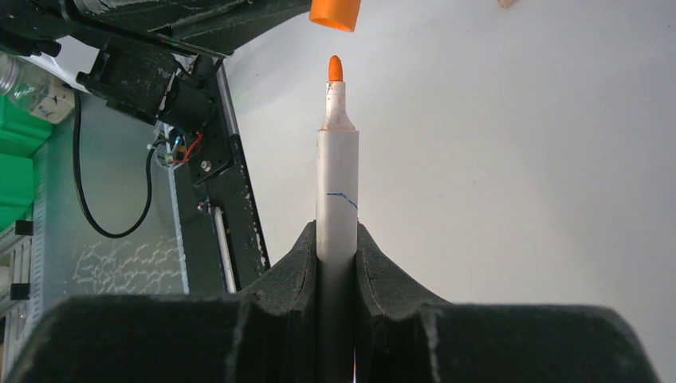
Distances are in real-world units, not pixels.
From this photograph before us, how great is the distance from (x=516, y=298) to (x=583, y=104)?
0.545 ft

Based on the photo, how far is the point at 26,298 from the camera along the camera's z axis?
0.593 meters

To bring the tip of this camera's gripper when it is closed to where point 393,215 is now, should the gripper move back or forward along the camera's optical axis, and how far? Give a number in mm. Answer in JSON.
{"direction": "forward", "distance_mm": 180}

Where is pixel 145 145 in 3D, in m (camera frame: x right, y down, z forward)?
(-0.309, -0.073, 0.540)

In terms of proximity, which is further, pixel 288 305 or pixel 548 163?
pixel 548 163

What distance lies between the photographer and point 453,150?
1.042 feet

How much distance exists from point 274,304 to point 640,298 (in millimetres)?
279

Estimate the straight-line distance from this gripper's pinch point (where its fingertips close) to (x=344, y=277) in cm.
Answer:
5.0

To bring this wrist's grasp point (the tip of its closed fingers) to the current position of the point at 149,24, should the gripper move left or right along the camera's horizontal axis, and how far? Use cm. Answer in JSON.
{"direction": "left", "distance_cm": 6.3}

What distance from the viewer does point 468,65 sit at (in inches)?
12.96

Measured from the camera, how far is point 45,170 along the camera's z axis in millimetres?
676

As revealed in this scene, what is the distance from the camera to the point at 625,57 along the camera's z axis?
0.271 m

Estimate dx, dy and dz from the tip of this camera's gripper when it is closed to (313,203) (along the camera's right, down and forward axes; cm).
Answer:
(-2.8, -0.4, 22.5)

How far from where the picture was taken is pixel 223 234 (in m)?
0.420

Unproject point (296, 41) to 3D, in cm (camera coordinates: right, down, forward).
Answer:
(-5.8, -19.5, 44.3)

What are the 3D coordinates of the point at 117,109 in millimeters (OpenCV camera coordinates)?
(-246, -90, 374)

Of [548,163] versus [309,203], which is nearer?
[548,163]

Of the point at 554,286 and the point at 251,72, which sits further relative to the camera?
the point at 251,72

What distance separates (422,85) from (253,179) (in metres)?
0.224

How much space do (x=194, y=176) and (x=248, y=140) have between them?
9.1cm

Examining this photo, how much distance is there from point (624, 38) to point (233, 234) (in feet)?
1.390

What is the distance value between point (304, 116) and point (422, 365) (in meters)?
0.389

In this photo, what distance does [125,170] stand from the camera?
54.8 centimetres

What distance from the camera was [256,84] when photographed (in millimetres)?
460

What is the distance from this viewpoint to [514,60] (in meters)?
0.310

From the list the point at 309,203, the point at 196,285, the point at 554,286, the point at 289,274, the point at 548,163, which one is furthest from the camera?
the point at 196,285

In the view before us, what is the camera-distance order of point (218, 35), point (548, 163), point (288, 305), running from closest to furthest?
point (288, 305)
point (218, 35)
point (548, 163)
